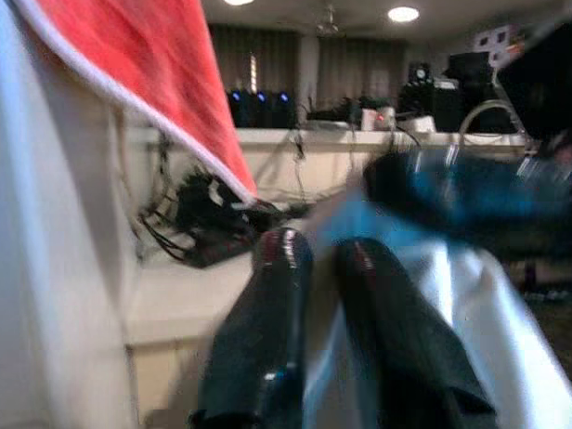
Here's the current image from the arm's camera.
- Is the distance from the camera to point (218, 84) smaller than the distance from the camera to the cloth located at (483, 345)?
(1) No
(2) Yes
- 1
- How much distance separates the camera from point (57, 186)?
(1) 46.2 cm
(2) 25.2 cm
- 2
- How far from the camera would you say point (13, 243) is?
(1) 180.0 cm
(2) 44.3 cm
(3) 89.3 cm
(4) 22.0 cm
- 4
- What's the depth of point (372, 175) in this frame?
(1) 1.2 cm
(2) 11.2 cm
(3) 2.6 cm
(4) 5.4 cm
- 2
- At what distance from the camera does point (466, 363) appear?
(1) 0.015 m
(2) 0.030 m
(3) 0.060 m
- 3
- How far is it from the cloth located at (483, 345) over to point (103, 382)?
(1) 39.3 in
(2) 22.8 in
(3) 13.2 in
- 3
